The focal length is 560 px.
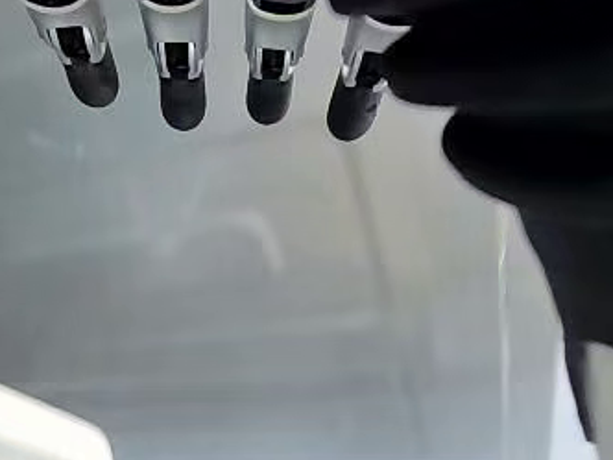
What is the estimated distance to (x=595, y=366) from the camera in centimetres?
8.0

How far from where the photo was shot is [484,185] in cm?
7.3

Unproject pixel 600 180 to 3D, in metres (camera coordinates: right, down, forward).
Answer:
(0.031, -0.005, 0.061)

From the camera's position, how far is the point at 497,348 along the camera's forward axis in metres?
0.287

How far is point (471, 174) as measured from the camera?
0.074 m

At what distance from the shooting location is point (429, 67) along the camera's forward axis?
6.2 centimetres

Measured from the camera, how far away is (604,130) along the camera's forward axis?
0.196 ft

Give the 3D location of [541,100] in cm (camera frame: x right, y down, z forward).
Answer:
(2.4, -1.3, 5.7)

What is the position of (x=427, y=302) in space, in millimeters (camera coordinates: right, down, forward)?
(54, 32, 256)

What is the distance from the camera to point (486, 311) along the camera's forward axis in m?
0.262

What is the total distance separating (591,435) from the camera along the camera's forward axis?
92 mm

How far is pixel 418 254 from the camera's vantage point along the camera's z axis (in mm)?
229
